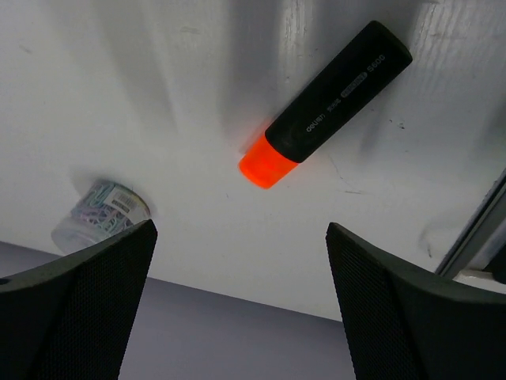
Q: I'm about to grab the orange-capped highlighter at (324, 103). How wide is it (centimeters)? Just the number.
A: 2.5
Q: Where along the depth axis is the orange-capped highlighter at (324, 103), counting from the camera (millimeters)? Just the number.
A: 144
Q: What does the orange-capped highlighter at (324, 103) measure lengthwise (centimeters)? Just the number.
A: 10.3
